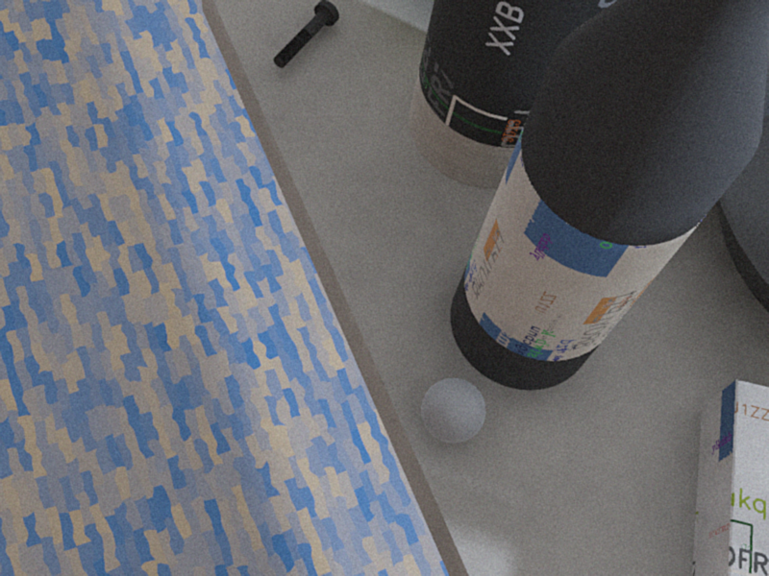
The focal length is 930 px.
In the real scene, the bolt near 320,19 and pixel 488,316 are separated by 23 cm, point to point.
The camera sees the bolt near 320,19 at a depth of 54 cm.
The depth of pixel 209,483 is 120 cm.
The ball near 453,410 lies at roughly 43 cm from the camera.
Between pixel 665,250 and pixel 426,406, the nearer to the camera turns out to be pixel 665,250.
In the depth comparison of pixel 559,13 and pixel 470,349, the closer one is pixel 559,13.
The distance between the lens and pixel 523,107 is 45 cm.
